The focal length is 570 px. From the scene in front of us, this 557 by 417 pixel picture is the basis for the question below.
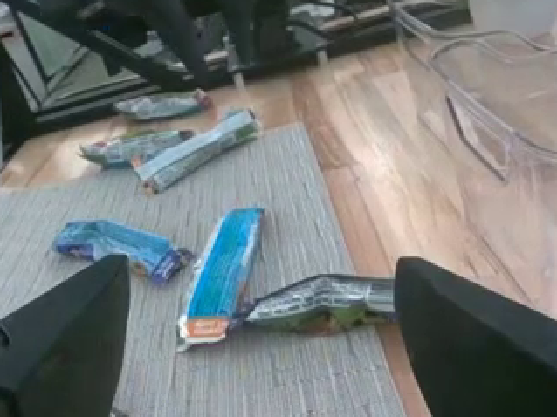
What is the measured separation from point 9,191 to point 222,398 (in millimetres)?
421

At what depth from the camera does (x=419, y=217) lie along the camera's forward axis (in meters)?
0.394

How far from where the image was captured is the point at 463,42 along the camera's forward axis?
0.348m

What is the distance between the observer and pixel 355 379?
0.949 feet

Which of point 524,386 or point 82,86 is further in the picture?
point 82,86

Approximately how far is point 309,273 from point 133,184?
0.242 metres

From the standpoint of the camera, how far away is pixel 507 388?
0.255ft

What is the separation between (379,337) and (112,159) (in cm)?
36.6

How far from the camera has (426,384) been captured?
9.9 centimetres

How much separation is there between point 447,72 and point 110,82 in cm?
59.0

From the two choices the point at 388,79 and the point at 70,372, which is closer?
the point at 70,372

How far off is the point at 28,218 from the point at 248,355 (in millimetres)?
314

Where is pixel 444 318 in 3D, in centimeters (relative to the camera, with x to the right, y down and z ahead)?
(2.5, 1.7, 9.2)

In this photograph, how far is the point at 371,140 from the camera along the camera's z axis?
1.656 feet

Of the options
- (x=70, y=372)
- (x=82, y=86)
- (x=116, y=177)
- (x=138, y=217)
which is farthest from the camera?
(x=82, y=86)

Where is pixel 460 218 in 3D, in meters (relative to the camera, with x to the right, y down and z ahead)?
(0.115, 0.006, 0.384)

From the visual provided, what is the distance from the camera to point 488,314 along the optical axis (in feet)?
0.275

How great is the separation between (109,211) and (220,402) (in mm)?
257

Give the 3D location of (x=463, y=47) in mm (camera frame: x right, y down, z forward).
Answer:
(108, -96, 347)

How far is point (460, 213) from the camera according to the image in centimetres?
38.8

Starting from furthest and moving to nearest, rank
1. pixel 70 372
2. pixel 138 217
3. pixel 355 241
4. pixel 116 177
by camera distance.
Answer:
pixel 116 177 → pixel 138 217 → pixel 355 241 → pixel 70 372

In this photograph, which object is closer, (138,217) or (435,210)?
(435,210)

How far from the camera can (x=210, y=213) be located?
456 millimetres
